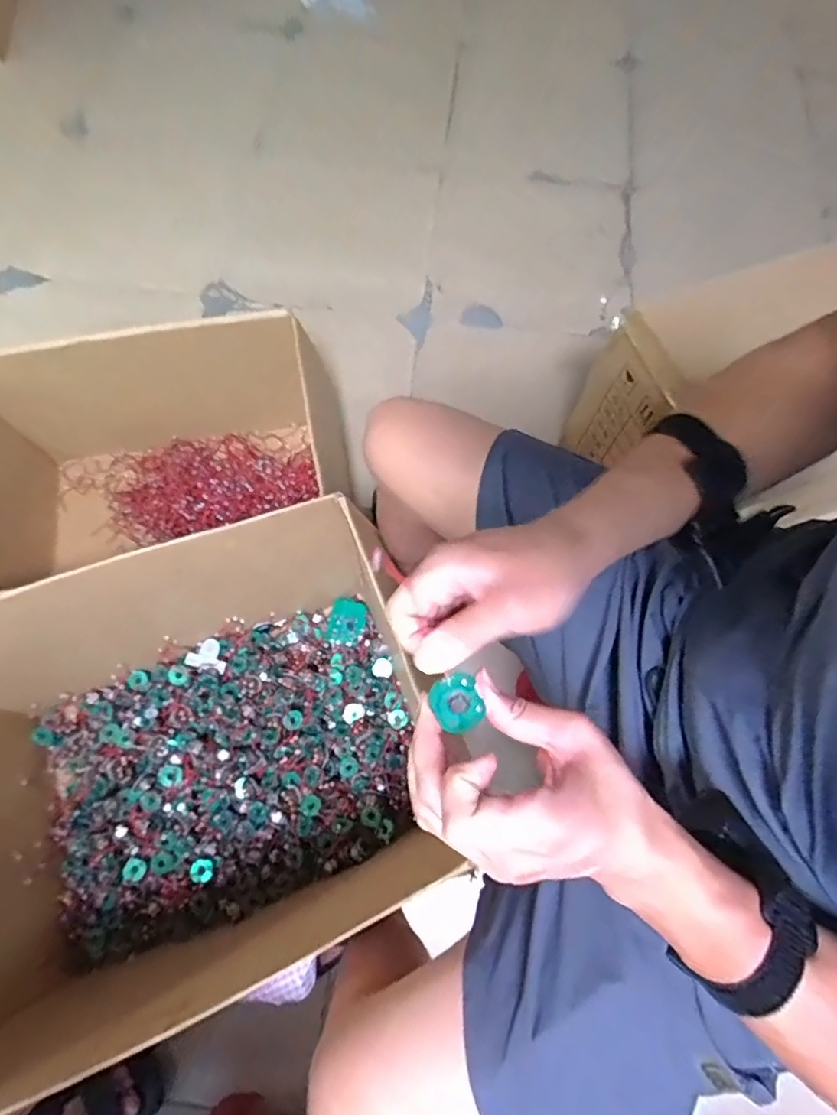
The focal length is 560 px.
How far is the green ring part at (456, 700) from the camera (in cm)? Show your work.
Endpoints: (443, 677), (466, 733)
Physical size ≈ 3.4 cm
Apparent size = √((466 − 443)² + (733 − 677)²) = 61 px
Distance from the camera = focal length × physical size / apparent size = 560 × 3.4 / 61 = 31.2 cm
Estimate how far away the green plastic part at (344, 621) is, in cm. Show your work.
Endpoints: (347, 597), (347, 645)
Physical size ≈ 9.1 cm
Apparent size = 645 − 597 = 48 px
Distance from the camera = focal length × physical size / apparent size = 560 × 9.1 / 48 = 106.2 cm
